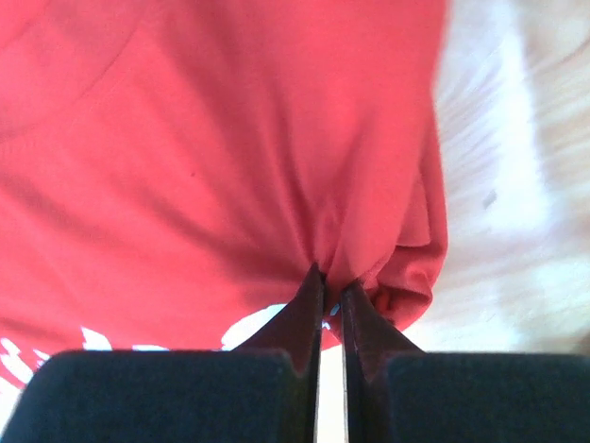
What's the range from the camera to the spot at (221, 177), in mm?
Depth: 140 millimetres.
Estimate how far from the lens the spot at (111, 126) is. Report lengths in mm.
It's roughly 139 millimetres from the lens.
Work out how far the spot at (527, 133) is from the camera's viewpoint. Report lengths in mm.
Maybe 121 millimetres.
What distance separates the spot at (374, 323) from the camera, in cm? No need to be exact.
About 10 centimetres.
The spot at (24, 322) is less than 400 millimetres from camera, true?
Yes.
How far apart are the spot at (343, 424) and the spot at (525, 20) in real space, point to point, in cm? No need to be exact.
Just about 18 centimetres.
